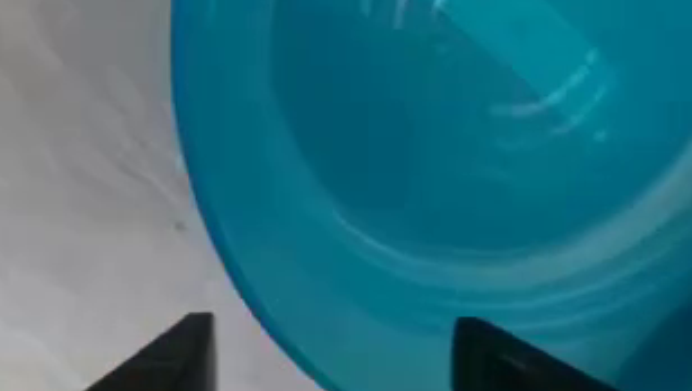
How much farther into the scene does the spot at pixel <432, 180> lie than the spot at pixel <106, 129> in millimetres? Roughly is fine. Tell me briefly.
About 23 mm further away.
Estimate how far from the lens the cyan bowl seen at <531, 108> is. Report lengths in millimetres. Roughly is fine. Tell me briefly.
About 153 mm from the camera.
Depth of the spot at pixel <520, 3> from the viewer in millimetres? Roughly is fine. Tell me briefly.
The camera is 146 mm from the spot at pixel <520, 3>.
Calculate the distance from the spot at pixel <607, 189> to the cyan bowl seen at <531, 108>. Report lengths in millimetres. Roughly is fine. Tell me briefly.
Just about 26 mm.
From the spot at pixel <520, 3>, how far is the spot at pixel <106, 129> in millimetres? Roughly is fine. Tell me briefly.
Straight line: 82 mm.
